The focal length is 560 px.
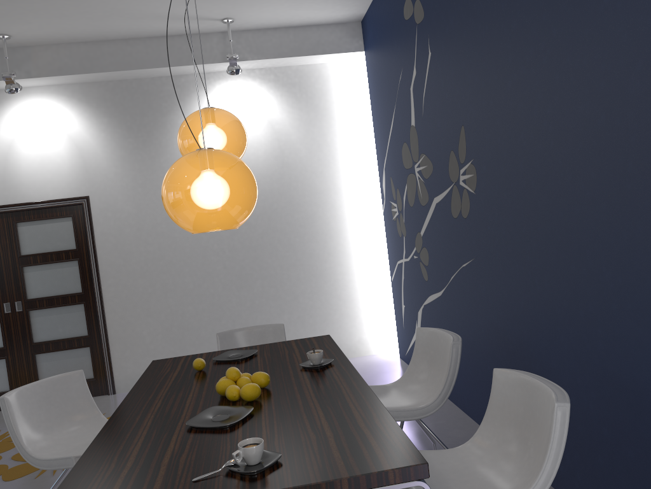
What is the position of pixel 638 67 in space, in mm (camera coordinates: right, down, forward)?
(1081, -609, 1947)

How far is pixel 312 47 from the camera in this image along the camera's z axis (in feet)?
18.8

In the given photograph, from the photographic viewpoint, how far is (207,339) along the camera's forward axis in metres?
5.96

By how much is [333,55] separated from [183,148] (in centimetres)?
341

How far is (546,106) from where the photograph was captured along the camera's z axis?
2550mm

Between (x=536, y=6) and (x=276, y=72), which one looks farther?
(x=276, y=72)

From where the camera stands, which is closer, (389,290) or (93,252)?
(93,252)

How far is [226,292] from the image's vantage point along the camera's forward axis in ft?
19.6

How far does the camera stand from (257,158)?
598cm

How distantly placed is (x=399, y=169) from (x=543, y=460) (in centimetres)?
342

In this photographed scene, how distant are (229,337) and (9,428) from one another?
1548 mm

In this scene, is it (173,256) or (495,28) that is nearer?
(495,28)

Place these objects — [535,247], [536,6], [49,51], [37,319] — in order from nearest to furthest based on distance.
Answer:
[536,6] → [535,247] → [49,51] → [37,319]

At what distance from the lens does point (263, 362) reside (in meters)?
3.11

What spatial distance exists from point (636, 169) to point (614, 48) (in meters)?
0.45

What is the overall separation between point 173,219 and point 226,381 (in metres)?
0.85

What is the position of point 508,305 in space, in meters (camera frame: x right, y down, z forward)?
(1.04, 0.34, 3.19)

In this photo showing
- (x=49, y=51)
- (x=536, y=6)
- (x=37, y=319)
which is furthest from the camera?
(x=37, y=319)

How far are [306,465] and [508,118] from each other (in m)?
2.05

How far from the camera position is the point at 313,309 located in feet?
20.0

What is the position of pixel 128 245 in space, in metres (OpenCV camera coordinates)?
(-2.04, 0.01, 5.83)

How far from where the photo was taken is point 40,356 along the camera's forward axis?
5.77m

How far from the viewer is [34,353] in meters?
5.74
